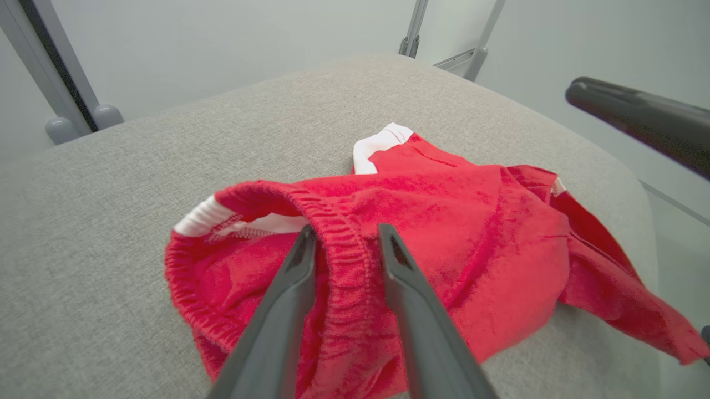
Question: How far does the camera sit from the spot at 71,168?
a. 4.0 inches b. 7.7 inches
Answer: b. 7.7 inches

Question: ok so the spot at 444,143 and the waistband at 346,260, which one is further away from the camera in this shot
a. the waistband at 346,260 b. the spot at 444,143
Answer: b. the spot at 444,143

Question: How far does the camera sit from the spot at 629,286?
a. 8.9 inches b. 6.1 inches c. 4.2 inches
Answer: b. 6.1 inches

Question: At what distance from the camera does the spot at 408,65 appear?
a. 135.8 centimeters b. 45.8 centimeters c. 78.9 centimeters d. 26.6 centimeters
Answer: b. 45.8 centimeters

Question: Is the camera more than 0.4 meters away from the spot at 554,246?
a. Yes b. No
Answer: b. No

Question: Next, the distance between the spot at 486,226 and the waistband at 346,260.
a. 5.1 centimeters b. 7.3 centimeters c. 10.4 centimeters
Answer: c. 10.4 centimeters

